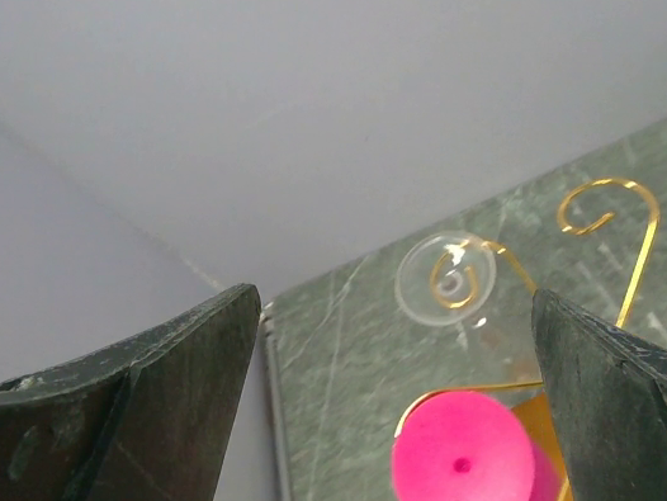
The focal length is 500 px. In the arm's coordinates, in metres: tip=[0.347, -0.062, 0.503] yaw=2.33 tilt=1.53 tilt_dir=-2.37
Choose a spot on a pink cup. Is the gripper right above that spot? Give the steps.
Pink cup: at (471, 474)
Where the gripper would land: (493, 434)
Offset right in the picture ≈ -0.014 m
Offset up in the picture ≈ -0.018 m
Picture right, in the arm's axes = (cos(yaw), sin(yaw)) = (cos(2.33), sin(2.33)) = (-0.688, 0.725)
Picture up, in the arm's axes = (-sin(yaw), cos(yaw)) = (-0.725, -0.688)
Move = offset right · picture right + offset up · picture up = -0.014 · (-0.688, 0.725) + (-0.018) · (-0.725, -0.688) = (0.023, 0.002) m
Target = tip + move = (0.347, -0.062) + (0.023, 0.002) = (0.370, -0.060) m
Length of the move = √(0.023² + 0.002²) = 0.023 m
Lined up (within 0.02 m)? 0.023 ≥ 0.02, so no
